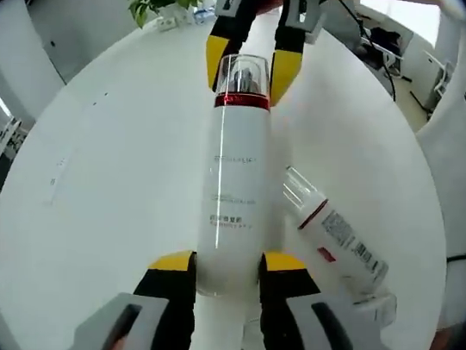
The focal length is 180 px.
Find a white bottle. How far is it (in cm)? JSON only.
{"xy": [233, 227], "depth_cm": 9.5}
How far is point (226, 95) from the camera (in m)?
0.113
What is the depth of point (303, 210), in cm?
11.9
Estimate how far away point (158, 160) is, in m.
0.200
